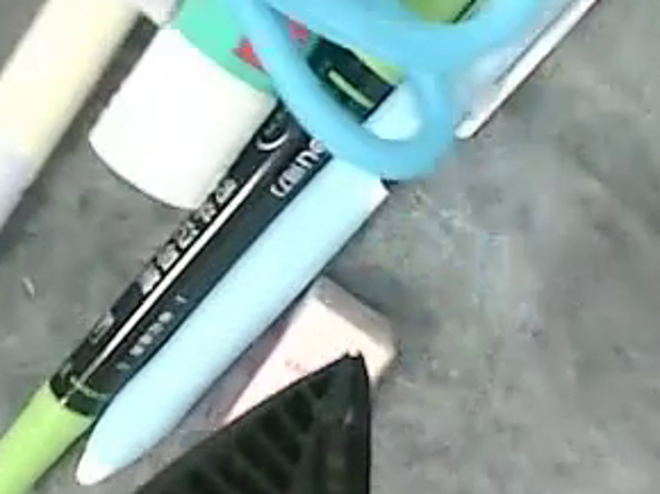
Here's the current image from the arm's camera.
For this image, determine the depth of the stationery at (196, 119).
About 152 mm.
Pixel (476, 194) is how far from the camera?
About 167 mm.
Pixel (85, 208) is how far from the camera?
About 174 mm.
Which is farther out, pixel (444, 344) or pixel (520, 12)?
Pixel (444, 344).
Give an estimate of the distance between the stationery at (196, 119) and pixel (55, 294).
About 46 mm.
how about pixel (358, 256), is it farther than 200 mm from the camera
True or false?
False.
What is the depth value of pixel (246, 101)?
About 153 mm.
